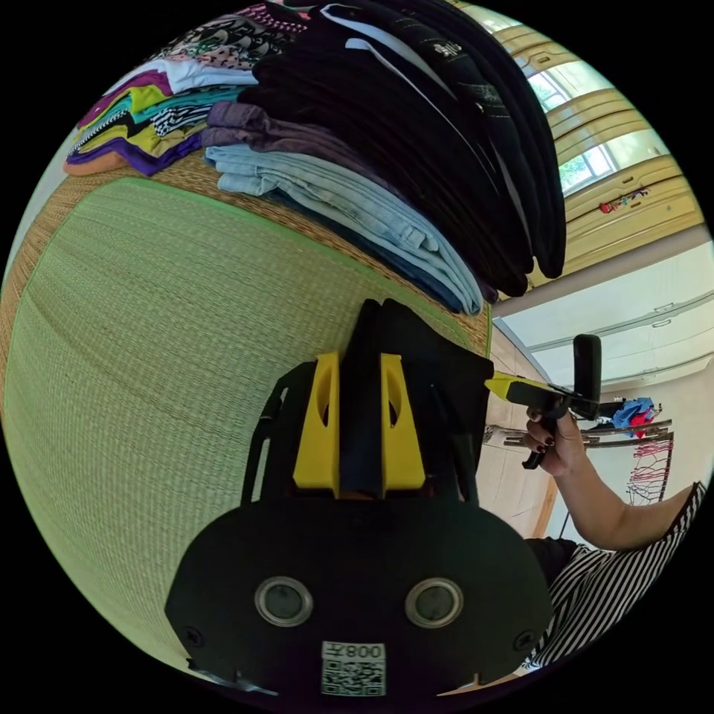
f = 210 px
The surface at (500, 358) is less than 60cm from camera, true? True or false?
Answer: False.
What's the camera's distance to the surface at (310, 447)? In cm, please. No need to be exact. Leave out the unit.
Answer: 7
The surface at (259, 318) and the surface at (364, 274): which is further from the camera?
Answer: surface at (364, 274)
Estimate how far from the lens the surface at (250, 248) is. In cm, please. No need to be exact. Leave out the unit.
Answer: 16
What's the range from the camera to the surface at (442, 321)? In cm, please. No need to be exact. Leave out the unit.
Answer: 26
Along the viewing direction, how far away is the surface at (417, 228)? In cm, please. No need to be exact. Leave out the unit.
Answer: 18
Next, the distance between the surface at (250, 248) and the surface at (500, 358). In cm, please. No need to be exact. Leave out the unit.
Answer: 168
